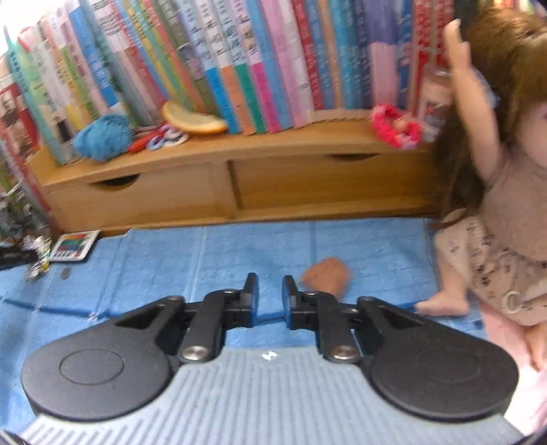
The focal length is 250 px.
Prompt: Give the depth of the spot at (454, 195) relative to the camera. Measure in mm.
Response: Depth: 182 mm.

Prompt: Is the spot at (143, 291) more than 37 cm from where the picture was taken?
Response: No

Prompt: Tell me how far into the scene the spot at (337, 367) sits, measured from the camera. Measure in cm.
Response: Close to 5.1 cm.

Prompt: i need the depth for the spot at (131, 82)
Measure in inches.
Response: The camera is 8.8 in from the spot at (131, 82).

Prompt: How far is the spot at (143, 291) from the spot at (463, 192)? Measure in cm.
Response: ~30.2 cm

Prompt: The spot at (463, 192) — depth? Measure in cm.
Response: Looks like 17.5 cm.

